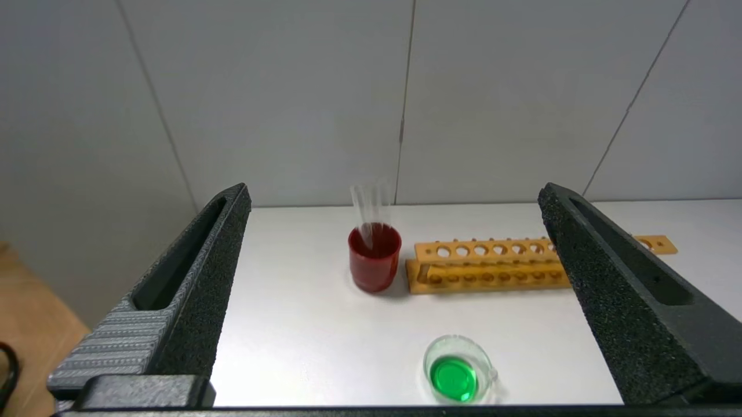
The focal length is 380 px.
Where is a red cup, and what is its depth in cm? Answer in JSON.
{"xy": [374, 261], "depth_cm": 54.7}
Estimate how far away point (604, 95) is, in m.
0.614
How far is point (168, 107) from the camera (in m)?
0.607
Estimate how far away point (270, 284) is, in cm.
62.6
